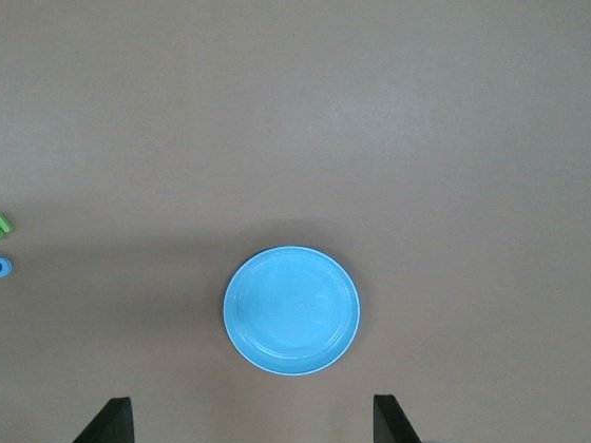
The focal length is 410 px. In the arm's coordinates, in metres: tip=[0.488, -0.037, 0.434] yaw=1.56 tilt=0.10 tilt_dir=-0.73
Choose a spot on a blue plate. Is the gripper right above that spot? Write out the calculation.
Blue plate: at (292, 301)
Where the gripper would land: (290, 237)
Offset right in the image ≈ 0.004 m
Offset up in the image ≈ -0.096 m
Image right, in the arm's axes = (cos(yaw), sin(yaw)) = (cos(1.56), sin(1.56)) = (0.011, 1.000)
Image up, in the arm's axes = (-sin(yaw), cos(yaw)) = (-1.000, 0.011)
Move = offset right × image right + offset up × image up = 0.004 × (0.011, 1.000) + (-0.096) × (-1.000, 0.011) = (0.096, 0.003) m
New position = tip + move = (0.488, -0.037) + (0.096, 0.003) = (0.584, -0.034) m
Distance to move = √(0.096² + 0.003²) = 0.096 m
Lined up (within 0.02 m)? 0.096 ≥ 0.02, so no
